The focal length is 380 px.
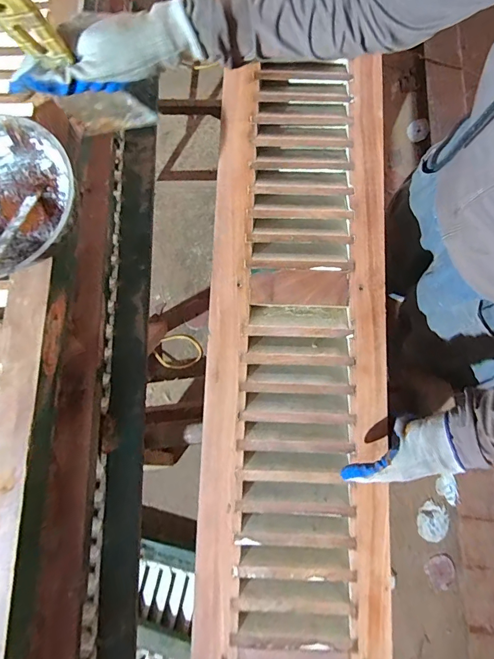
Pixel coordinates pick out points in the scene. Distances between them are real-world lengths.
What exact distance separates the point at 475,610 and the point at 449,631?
9.5cm

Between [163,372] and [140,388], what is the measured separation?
0.699 m

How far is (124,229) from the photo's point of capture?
2.302 feet

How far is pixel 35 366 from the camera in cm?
56.6

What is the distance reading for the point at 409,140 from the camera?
1.278 metres

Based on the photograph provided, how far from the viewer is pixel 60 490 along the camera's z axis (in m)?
0.666

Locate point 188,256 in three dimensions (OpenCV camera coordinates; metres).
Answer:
(-0.204, -0.282, 1.416)

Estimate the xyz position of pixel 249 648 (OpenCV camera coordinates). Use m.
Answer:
(0.014, 0.425, 0.626)

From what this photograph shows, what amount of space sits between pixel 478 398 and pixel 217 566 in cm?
43.8

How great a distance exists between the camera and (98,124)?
0.436 m

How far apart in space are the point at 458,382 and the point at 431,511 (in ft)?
2.474

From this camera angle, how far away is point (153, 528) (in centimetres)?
140.7

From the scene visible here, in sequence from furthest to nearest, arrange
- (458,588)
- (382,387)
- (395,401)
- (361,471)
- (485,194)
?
(458,588) > (395,401) > (382,387) > (361,471) > (485,194)

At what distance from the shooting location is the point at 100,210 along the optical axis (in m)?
0.651

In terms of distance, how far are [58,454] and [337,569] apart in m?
0.441

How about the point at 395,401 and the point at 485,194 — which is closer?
the point at 485,194

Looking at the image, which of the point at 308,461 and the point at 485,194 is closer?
the point at 485,194

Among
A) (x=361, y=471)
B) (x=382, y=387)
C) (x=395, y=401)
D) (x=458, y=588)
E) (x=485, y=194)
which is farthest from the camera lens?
(x=458, y=588)

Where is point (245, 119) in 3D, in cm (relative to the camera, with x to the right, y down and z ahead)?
(-0.3, -36.8, 62.0)

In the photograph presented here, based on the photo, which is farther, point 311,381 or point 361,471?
point 311,381

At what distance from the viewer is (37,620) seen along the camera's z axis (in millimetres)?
653

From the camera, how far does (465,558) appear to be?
121.8 cm

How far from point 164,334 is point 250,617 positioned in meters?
0.907
